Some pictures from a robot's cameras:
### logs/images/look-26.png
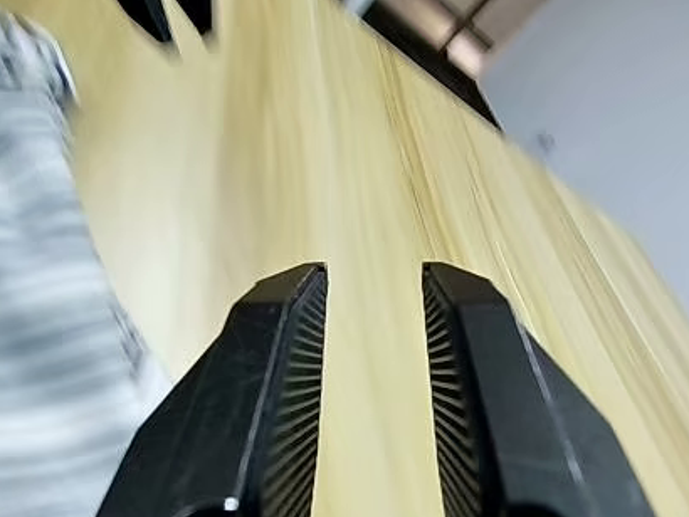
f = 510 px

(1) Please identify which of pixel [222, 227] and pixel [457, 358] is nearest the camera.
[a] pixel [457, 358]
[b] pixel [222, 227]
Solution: [a]
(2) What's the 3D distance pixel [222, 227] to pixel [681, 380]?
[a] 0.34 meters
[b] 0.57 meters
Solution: [b]
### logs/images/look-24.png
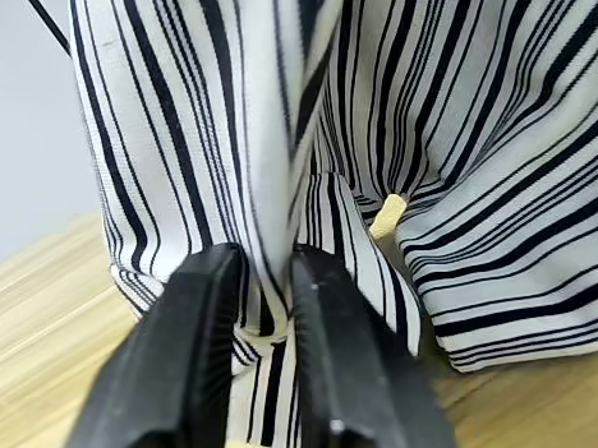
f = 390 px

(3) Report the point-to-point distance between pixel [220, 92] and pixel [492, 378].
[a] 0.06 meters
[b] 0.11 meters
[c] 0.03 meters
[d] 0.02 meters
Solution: [b]
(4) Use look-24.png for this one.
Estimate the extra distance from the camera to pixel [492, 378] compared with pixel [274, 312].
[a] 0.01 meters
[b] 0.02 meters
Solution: [b]
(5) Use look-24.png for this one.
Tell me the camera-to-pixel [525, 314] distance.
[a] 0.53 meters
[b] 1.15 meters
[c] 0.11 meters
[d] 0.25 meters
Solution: [c]
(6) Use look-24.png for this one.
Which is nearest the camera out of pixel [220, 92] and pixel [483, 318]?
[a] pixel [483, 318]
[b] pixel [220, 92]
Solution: [b]
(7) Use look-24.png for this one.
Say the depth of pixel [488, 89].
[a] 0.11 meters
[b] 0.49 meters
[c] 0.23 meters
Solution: [a]
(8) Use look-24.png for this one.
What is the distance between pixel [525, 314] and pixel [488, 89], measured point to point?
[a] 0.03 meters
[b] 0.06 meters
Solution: [b]
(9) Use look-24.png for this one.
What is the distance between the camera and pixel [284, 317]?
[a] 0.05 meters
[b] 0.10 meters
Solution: [b]
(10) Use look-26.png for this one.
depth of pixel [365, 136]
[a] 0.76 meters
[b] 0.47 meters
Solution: [b]
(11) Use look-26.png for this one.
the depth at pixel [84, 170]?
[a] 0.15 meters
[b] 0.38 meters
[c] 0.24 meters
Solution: [c]
